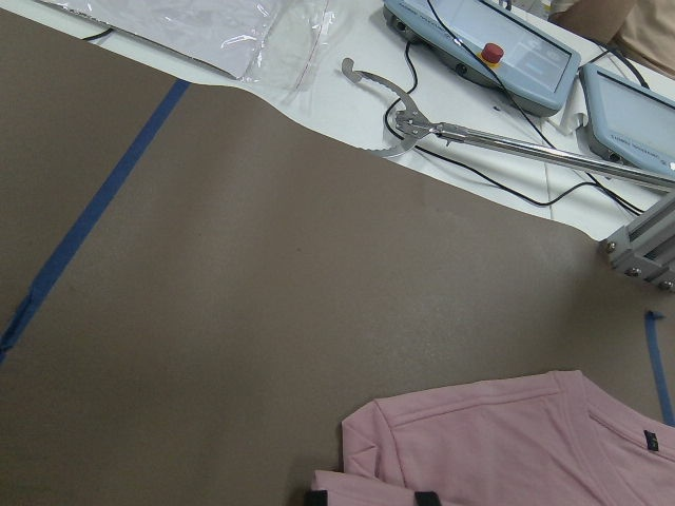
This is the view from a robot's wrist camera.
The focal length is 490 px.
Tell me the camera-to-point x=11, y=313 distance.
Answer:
23.9 cm.
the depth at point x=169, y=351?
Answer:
25.4 cm.
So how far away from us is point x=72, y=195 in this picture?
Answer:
28.7 cm.
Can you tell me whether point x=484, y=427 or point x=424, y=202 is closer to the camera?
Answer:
Point x=484, y=427.
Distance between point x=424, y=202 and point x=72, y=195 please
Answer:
24.1 cm.
